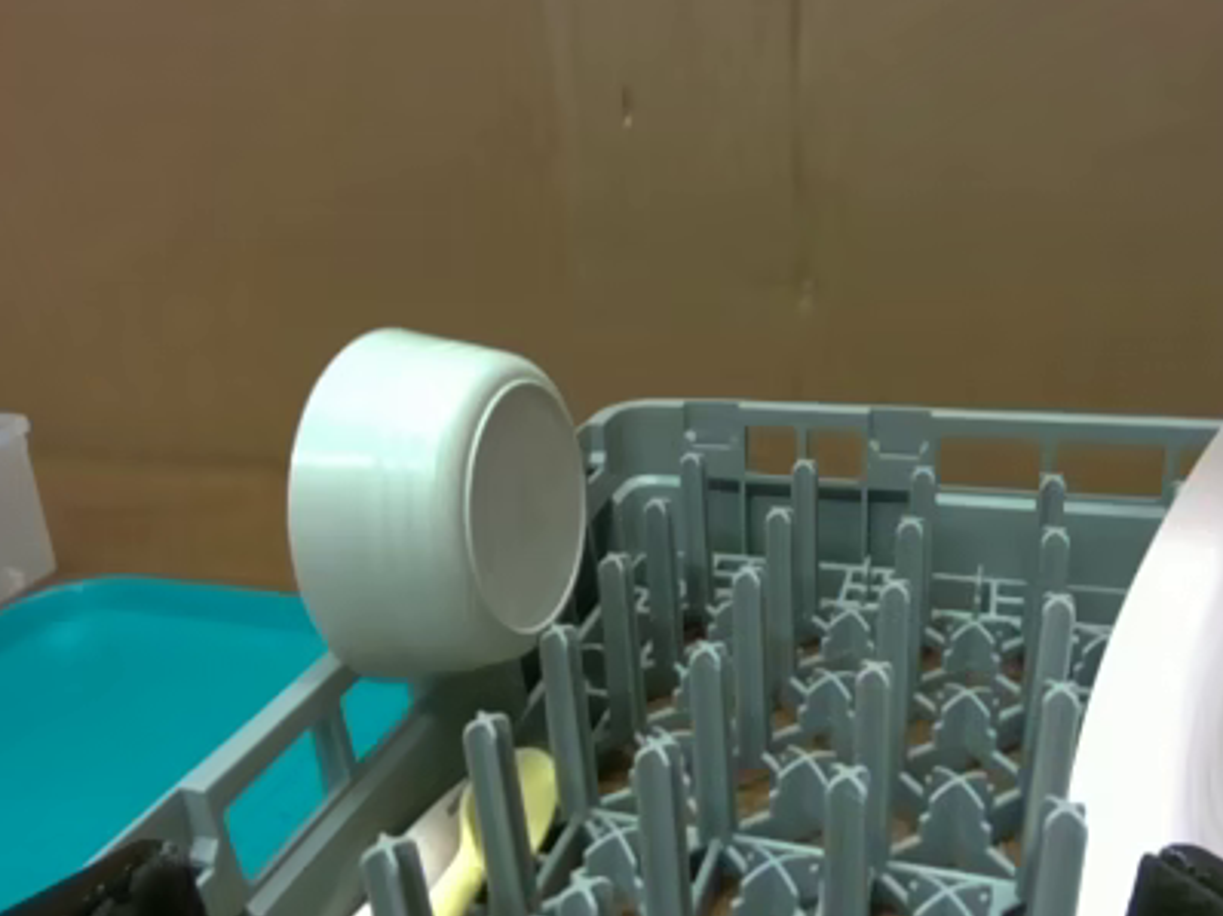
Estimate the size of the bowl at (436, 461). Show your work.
True size ≈ 10.3 cm
Opposite edges: (436, 338), (436, 672)
Size in the image = 672 - 338 = 334 px
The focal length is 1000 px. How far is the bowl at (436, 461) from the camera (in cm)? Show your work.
Distance from the camera = focal length * true size / size in the image = 1000 * 10.3 / 334 = 30.8 cm
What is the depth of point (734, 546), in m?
0.538
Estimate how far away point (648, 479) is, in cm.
52.9
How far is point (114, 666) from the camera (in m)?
0.506
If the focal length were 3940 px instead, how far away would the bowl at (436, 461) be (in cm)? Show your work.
Distance from the camera = focal length * true size / size in the image = 3940 * 10.3 / 334 = 121.5 cm
